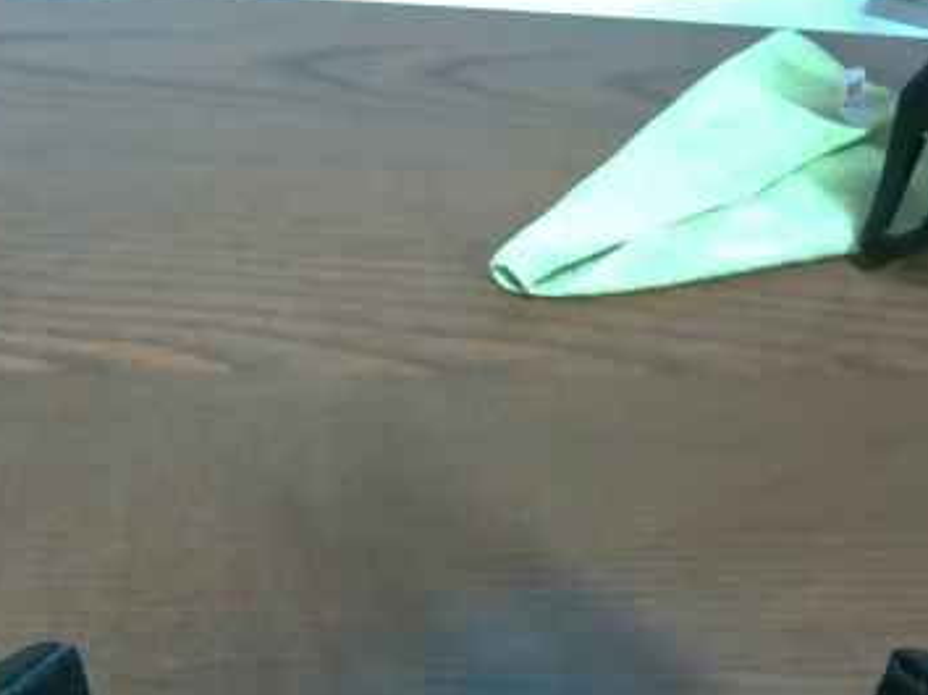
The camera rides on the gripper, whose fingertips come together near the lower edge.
how far forward along the tool axis is the cloth at (732,192) relative to the finger tips
A: 235 millimetres
B: 495 millimetres
C: 341 millimetres
=> C
How far to the side of the end effector does the cloth at (732,192) lie?
A: 125 millimetres to the left
B: 125 millimetres to the right
=> B
